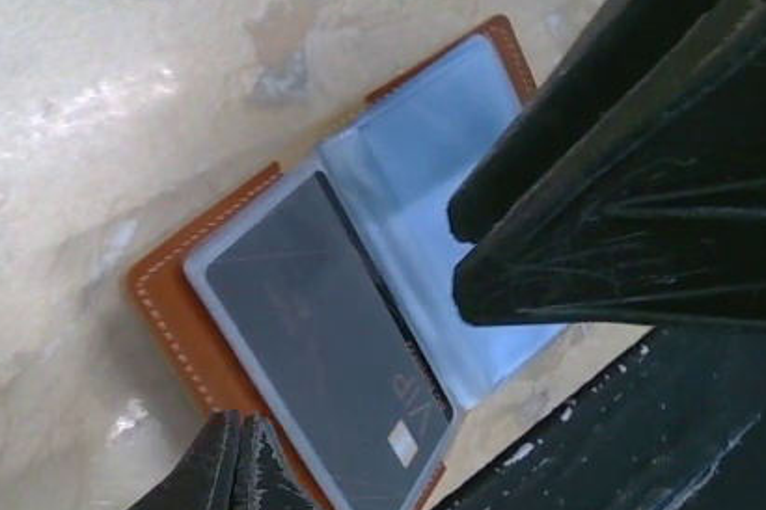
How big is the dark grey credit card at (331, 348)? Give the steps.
Actual size ≈ 8.1 cm
Edge pixels: (255, 221), (413, 484)
Size in the image = √((413 - 255)² + (484 - 221)²) = 307 px
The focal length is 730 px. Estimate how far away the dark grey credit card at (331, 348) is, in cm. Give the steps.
Depth = focal length · actual size / size in the image = 730 · 8.1 / 307 = 19.3 cm
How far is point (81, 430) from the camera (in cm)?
17.9
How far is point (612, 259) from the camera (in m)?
0.136
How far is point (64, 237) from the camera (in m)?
0.175
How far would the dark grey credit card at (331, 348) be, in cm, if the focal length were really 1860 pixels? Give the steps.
Depth = focal length · actual size / size in the image = 1860 · 8.1 / 307 = 49.1 cm
